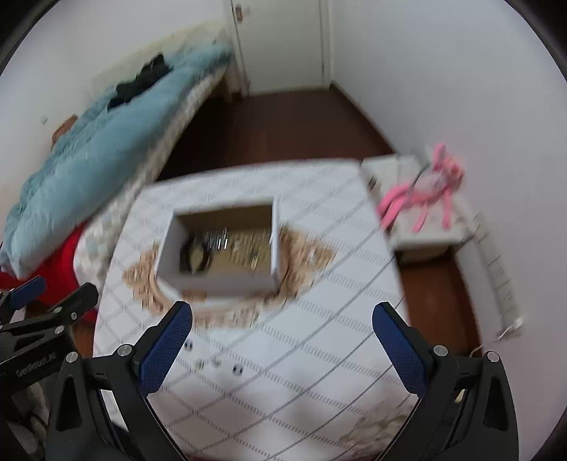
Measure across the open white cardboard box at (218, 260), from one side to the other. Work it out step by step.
Actual size ≈ 14.5 cm
Edges: (218, 203), (219, 296)
Size in pixels = √((219 - 218)² + (296 - 203)²) = 93 px
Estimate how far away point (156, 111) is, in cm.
58.9
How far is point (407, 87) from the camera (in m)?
0.715
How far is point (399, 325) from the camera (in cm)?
8.0
